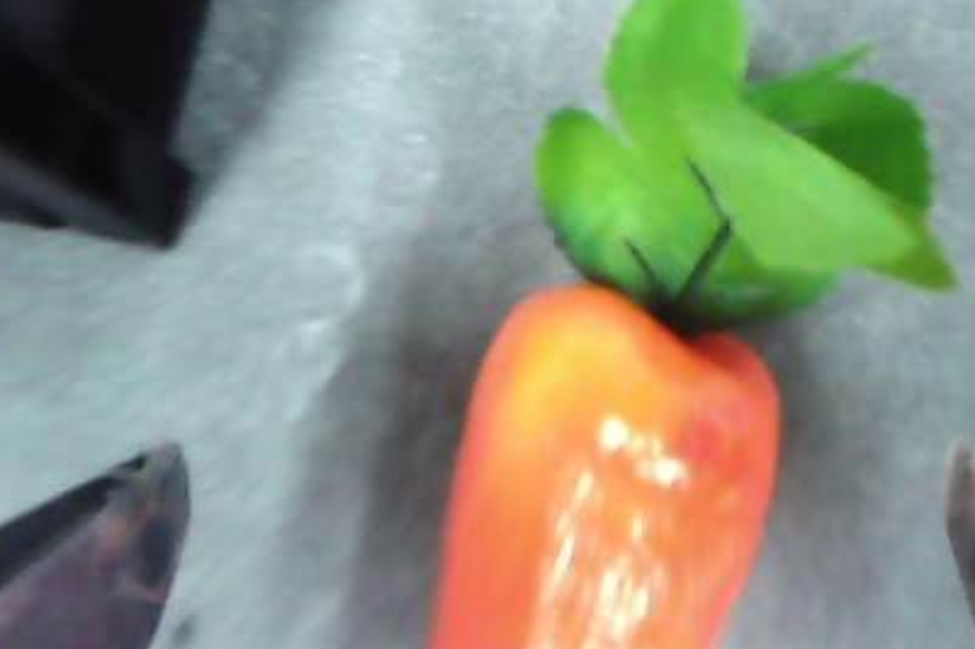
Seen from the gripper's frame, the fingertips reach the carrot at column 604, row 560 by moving 4 mm to the right, 7 mm down and 8 mm back.
